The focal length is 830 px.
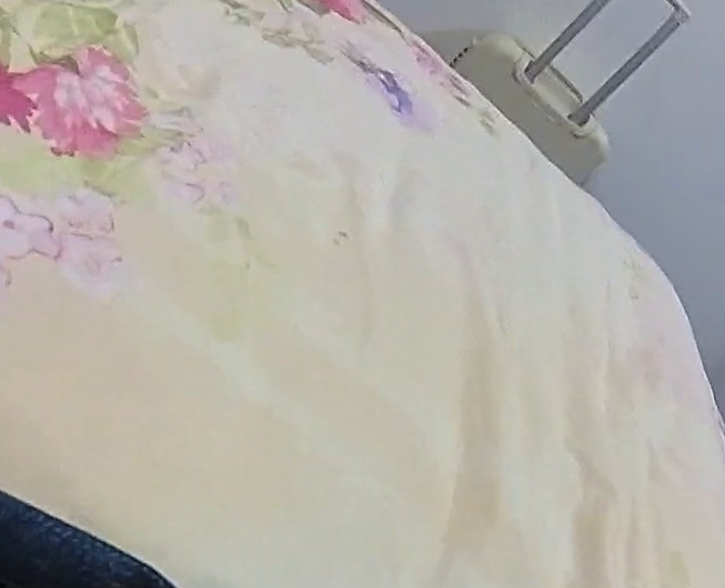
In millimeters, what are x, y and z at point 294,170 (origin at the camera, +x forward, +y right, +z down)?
(396, -31, -60)

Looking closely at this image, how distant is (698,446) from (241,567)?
435 mm

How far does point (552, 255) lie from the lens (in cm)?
58.1

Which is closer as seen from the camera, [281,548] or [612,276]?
[281,548]

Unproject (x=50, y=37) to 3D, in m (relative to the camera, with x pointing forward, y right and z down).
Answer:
(0.341, -0.132, -0.120)

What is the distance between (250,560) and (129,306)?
0.291 feet

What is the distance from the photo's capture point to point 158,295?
0.27 m

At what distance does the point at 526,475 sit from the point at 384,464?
93 mm

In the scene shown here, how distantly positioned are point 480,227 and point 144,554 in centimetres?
35.9

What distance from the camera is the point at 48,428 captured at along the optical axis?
200mm

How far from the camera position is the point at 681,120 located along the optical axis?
1.79 meters

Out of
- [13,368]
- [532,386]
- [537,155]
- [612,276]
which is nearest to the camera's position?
[13,368]

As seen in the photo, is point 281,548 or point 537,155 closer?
point 281,548

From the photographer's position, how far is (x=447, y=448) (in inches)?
12.73

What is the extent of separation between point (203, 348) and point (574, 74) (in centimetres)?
161.3

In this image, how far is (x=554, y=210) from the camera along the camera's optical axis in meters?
0.67

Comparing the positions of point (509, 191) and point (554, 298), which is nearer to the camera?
point (554, 298)

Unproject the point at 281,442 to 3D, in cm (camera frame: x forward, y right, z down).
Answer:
(25.7, -2.5, 4.7)

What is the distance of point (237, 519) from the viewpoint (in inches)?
8.81

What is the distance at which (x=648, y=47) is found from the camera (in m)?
1.60

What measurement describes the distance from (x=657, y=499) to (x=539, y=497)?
0.13 meters

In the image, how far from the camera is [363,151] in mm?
470

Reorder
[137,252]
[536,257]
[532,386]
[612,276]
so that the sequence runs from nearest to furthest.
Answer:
[137,252] → [532,386] → [536,257] → [612,276]
